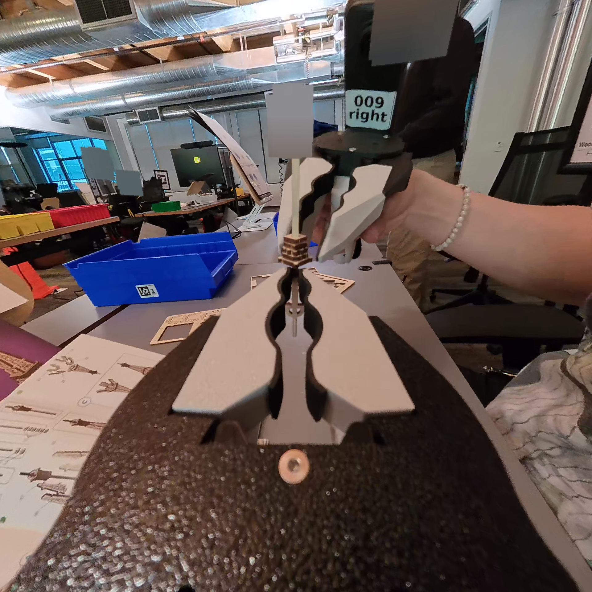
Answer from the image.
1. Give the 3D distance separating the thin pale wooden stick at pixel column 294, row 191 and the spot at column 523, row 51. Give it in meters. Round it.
4.5 meters
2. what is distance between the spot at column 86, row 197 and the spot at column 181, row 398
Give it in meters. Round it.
5.7 meters
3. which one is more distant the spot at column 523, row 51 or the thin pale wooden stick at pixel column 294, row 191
the spot at column 523, row 51
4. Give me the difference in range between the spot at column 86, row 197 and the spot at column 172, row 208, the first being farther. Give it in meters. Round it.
1.1 meters
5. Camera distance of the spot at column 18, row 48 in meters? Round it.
3.0 meters
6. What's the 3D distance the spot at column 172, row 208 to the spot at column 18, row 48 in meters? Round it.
2.7 meters
